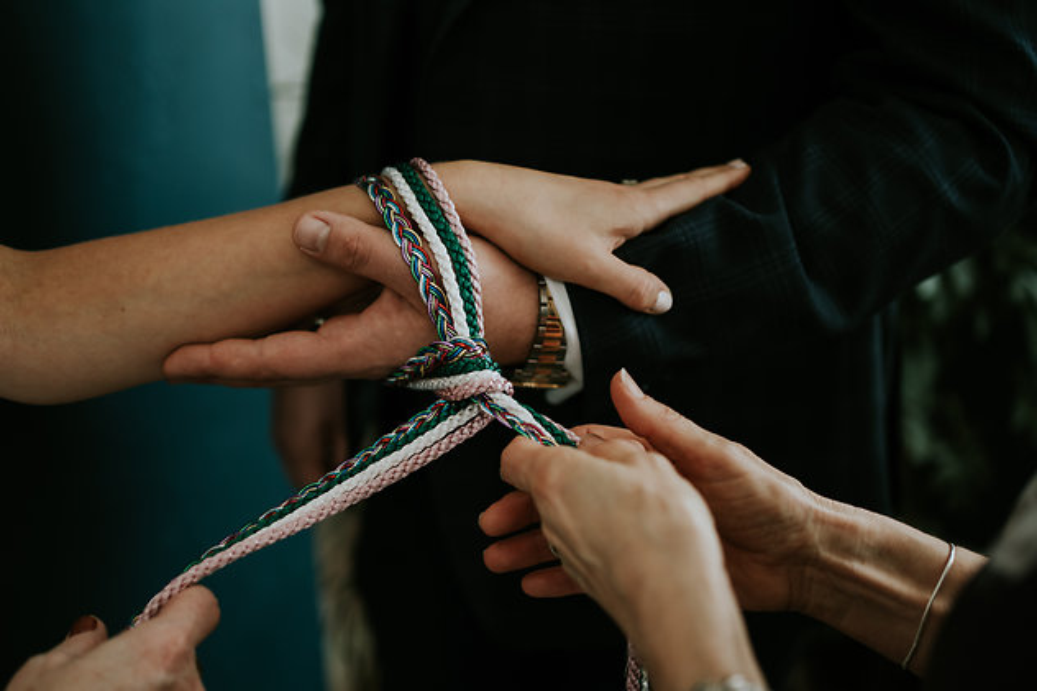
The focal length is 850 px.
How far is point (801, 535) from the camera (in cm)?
43.3
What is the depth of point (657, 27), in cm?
49.2
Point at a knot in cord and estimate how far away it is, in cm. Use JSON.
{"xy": [453, 370], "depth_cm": 42.7}
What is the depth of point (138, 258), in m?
0.452
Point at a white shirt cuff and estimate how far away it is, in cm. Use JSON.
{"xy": [570, 343], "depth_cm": 46.3}
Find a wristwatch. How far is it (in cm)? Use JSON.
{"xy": [545, 348], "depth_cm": 46.8}
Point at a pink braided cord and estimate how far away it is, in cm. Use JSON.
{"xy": [325, 504], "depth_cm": 41.0}
